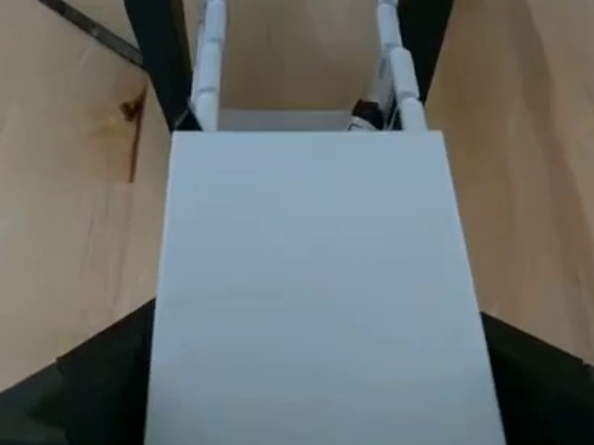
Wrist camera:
Q: Tell me if the white cover at (314, 303) is beyond 43 mm from the camera. (yes/no)
A: yes
Q: From the camera's viewpoint, is the spot at (16, 54) closer in than the spot at (188, 392)? (yes/no)
A: no
Q: Is the spot at (52, 293) more than 230 mm from where the picture was taken? (yes/no)
A: no
Q: the depth at the spot at (311, 143), in millimeters? Roughly is fine.
A: In this image, the depth of the spot at (311, 143) is roughly 93 mm.
Q: Guess how far the spot at (387, 364) is from the lens. Give it in millimeters. Roughly is fine.
A: The spot at (387, 364) lies at roughly 74 mm from the camera.
Q: Depth reading at the spot at (259, 156), in millimeters? Roughly is fine.
A: In camera coordinates, the spot at (259, 156) has a depth of 91 mm.
